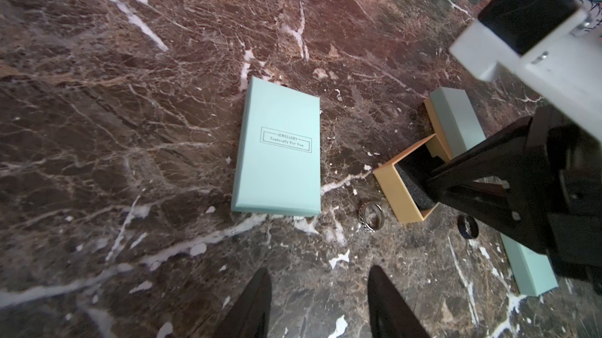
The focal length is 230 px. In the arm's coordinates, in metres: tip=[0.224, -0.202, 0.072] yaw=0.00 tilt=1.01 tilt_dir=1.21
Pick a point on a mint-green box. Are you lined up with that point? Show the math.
Mint-green box: at (278, 147)
Where the gripper would land if lowered vertically: (269, 274)
Error right in the image ≈ -0.009 m (measured parallel to the ground, though from here the point appears right of the landing spot)
Error up in the image ≈ 0.067 m
Image right, in the arm's axes = (cos(yaw), sin(yaw)) = (cos(0.00), sin(0.00)) = (1.000, 0.000)
Image up, in the arm's axes = (-sin(yaw), cos(yaw)) = (0.000, 1.000)
Move = error right × image right + error up × image up = -0.009 × (1.000, 0.000) + 0.067 × (0.000, 1.000) = (-0.009, 0.067) m
Target = tip + move = (0.224, -0.202) + (-0.009, 0.067) = (0.215, -0.135) m
Distance to move = √((-0.009)² + 0.067²) = 0.068 m
Lined up (within 0.02 m)? 0.068 ≥ 0.02, so no
